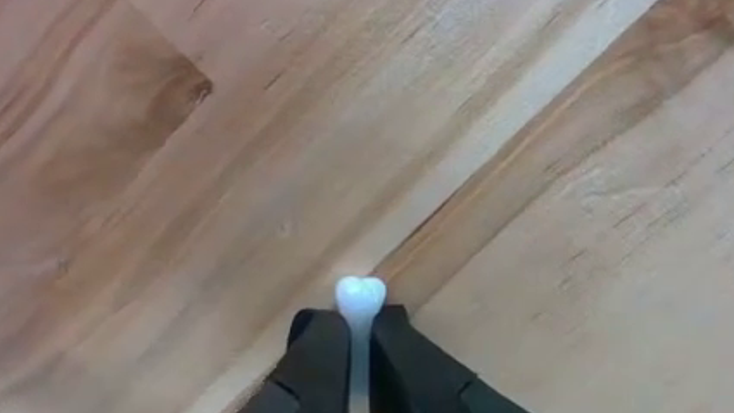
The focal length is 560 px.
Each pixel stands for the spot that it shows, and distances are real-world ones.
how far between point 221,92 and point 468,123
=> Roughly 4.2 centimeters.
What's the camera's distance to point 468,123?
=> Roughly 9.9 centimeters.
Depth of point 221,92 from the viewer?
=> Roughly 9.2 centimeters.
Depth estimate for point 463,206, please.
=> Roughly 10.1 centimeters.
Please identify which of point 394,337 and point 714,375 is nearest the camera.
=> Point 394,337.
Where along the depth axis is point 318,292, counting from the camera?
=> Roughly 9.9 centimeters.
